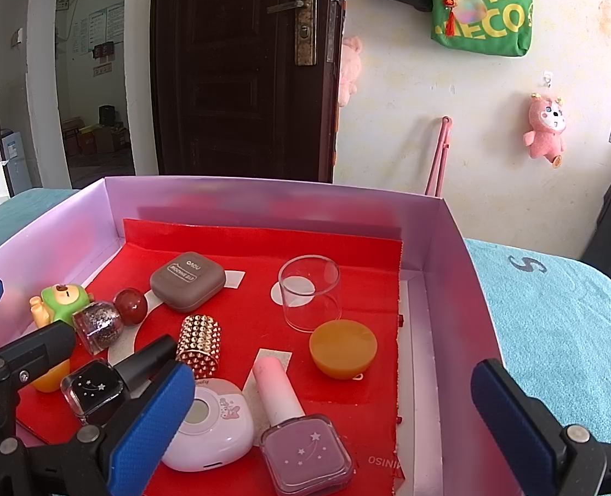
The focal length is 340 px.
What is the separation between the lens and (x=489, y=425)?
0.259 ft

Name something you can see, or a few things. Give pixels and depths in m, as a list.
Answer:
- teal cloth [576,352]: 0.174 m
- pink-walled box [472,292]: 0.142 m
- mauve polish bottle [303,456]: 0.116 m
- black nail polish bottle [97,388]: 0.136 m
- brown eyeshadow case [186,287]: 0.214 m
- pink round case [216,425]: 0.125 m

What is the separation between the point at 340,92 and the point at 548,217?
89.7cm

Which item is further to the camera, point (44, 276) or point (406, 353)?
point (44, 276)

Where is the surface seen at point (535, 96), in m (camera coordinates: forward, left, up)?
(0.830, -0.740, 0.517)

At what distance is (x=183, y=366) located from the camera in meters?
0.10

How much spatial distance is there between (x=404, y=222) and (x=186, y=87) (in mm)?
1065

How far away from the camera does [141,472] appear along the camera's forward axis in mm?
64

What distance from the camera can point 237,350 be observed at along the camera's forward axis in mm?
192

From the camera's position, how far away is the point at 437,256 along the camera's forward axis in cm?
21.8

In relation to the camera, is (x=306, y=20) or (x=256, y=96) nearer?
(x=306, y=20)

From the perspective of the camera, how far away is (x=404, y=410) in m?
0.15

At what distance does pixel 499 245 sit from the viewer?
0.989 feet

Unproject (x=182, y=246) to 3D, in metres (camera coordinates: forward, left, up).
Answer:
(0.275, 0.105, 0.002)

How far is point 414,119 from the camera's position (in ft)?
3.37

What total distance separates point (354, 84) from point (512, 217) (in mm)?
750

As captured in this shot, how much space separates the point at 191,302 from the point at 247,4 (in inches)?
35.48

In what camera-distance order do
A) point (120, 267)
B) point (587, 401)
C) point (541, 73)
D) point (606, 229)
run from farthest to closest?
point (606, 229) → point (541, 73) → point (120, 267) → point (587, 401)
